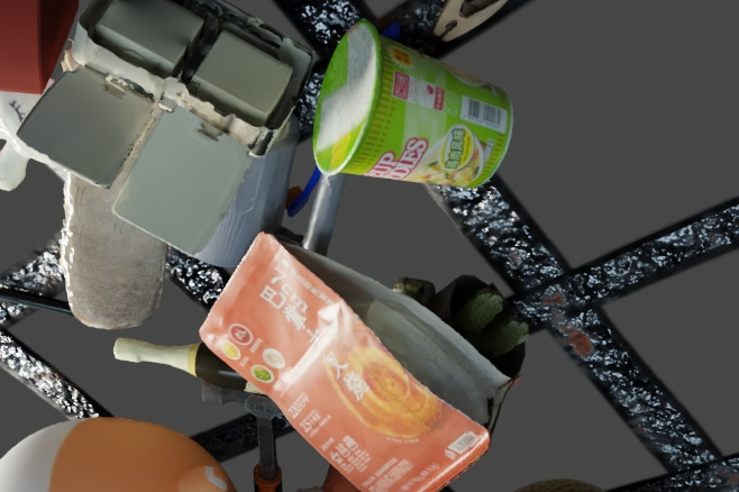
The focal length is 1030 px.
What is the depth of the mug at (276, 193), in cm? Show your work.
Edges: (295, 118), (205, 264)
Real size parallel to the image plane ≈ 12.5 cm
Apparent size = √((295 - 205)² + (264 - 118)²) = 172 px
Depth = focal length × real size / apparent size = 1030 × 12.5 / 172 = 74.9 cm
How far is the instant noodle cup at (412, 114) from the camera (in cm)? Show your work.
Edges: (315, 107), (511, 107)
Real size parallel to the image plane ≈ 12.9 cm
Apparent size = 511 - 315 = 196 px
Depth = focal length × real size / apparent size = 1030 × 12.9 / 196 = 67.8 cm
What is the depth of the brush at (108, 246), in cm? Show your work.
Edges: (113, 179), (113, 330)
Real size parallel to the image plane ≈ 11.6 cm
Apparent size = 330 - 179 = 151 px
Depth = focal length × real size / apparent size = 1030 × 11.6 / 151 = 79.1 cm
